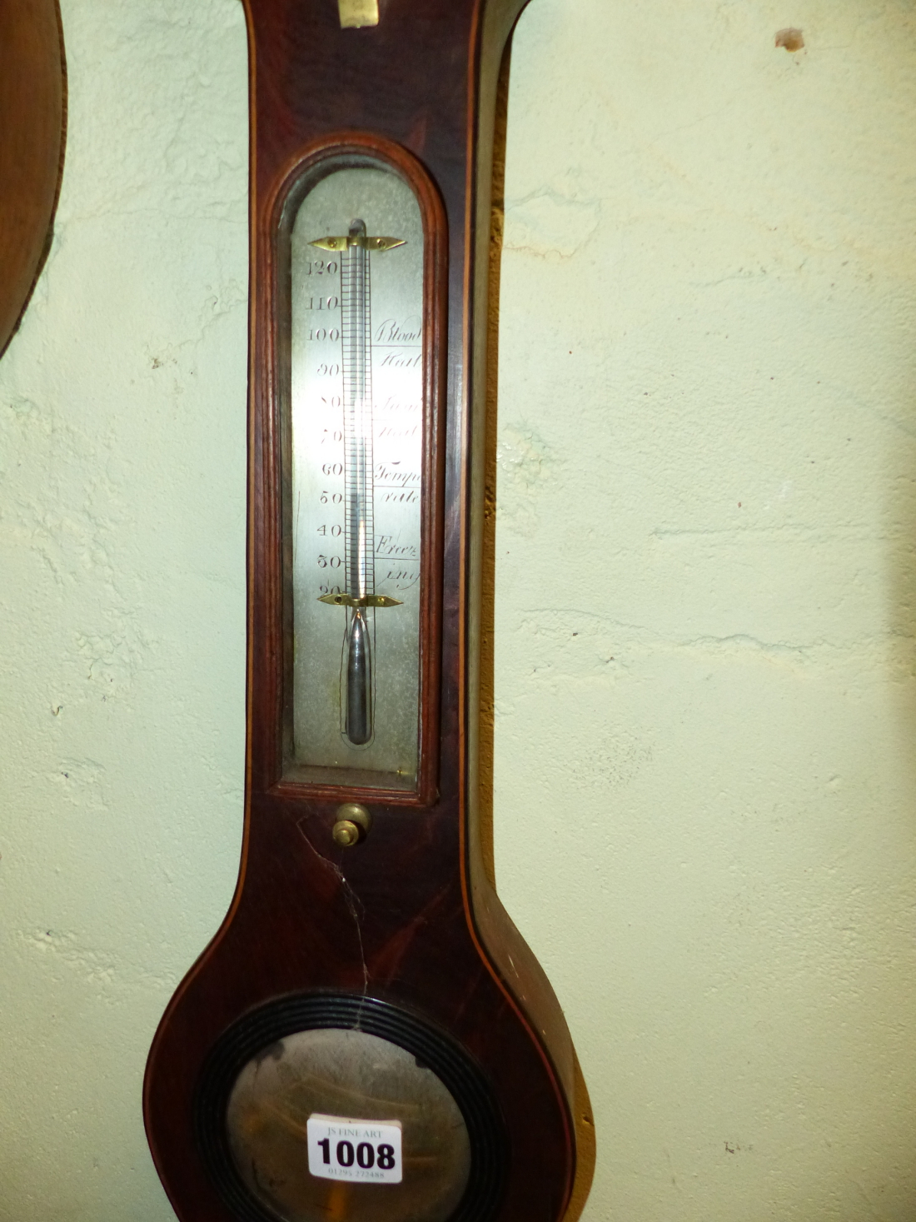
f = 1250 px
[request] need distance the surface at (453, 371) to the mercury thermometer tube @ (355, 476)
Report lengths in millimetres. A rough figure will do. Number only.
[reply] 55
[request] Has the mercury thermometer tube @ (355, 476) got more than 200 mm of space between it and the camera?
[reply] Yes
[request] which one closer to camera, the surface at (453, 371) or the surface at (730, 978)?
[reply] surface at (453, 371)
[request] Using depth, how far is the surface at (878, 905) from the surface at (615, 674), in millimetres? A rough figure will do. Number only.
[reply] 147
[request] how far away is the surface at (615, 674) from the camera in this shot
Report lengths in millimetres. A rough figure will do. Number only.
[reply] 528
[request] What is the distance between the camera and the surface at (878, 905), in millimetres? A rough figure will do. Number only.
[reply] 525
